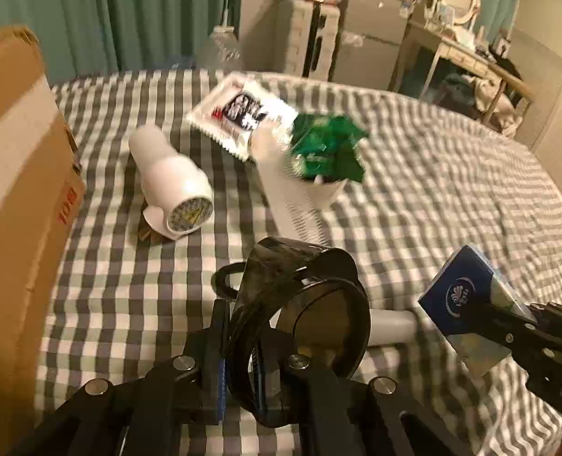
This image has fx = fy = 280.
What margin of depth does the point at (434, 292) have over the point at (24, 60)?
Roughly 0.083 m.
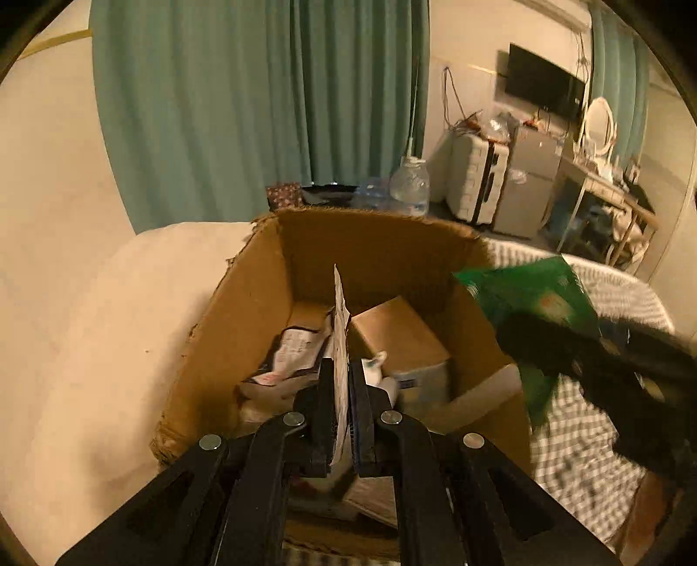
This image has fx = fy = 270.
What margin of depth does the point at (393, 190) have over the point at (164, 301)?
Roughly 1.060 m.
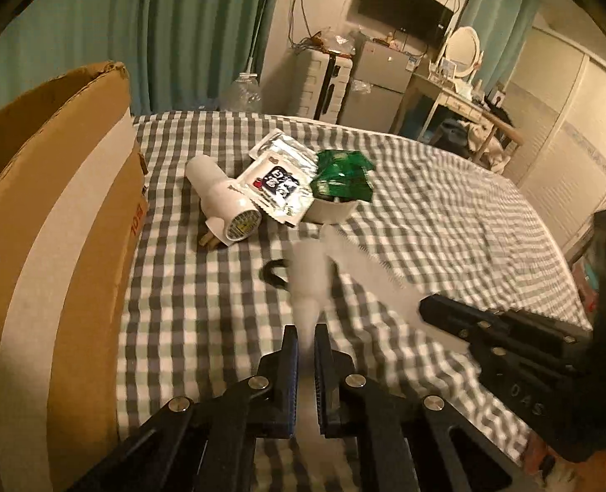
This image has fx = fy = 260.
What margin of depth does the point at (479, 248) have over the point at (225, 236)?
Roughly 0.093 m.
